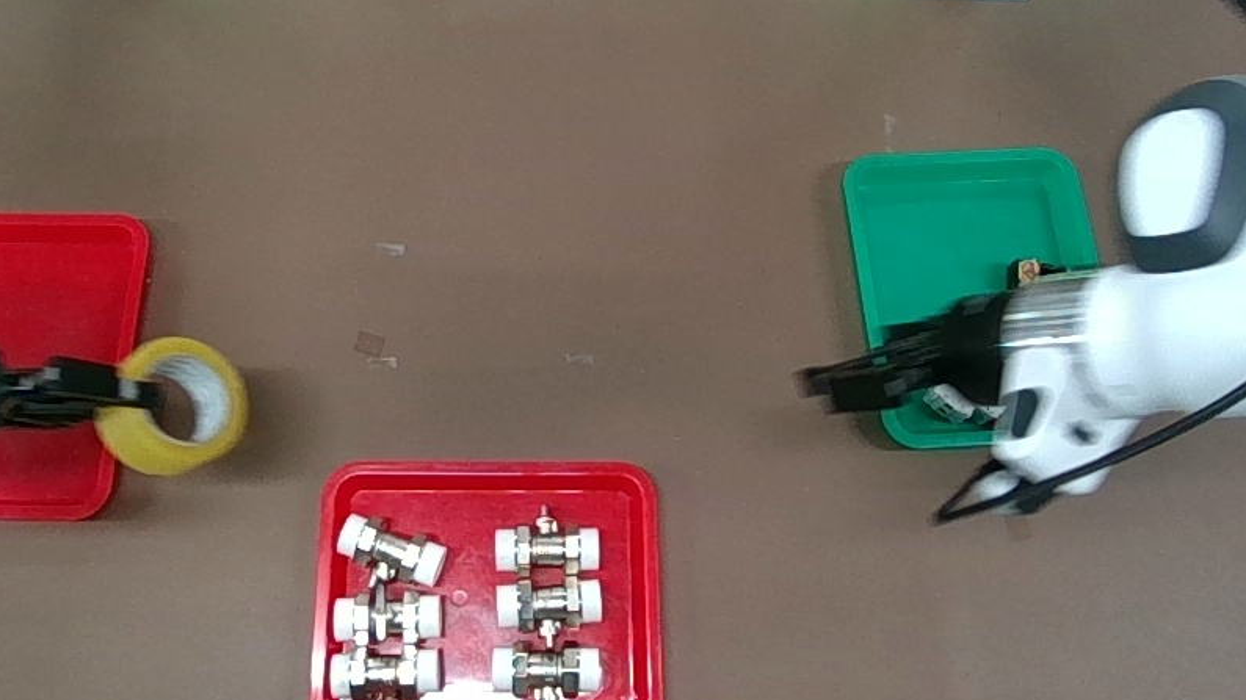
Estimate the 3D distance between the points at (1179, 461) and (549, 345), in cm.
66.9
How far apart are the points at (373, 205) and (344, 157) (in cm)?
7.2
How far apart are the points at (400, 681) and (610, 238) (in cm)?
51.9
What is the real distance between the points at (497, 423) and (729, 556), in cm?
27.4
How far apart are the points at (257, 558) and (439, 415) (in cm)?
23.4
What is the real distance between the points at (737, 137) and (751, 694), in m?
0.613
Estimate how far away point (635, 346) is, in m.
1.110
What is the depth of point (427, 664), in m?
0.966
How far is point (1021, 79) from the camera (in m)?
1.213
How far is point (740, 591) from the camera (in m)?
1.029
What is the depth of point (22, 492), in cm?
105.7
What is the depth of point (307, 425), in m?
1.082
